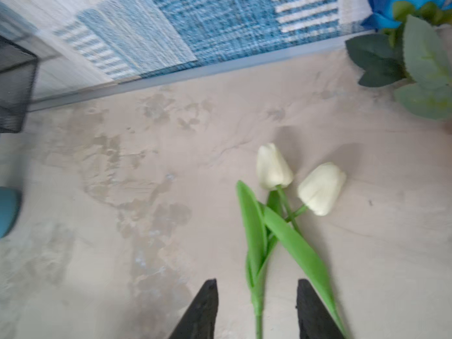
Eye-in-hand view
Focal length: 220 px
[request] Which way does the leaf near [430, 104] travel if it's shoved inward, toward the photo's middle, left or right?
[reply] left
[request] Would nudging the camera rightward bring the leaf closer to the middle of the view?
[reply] yes
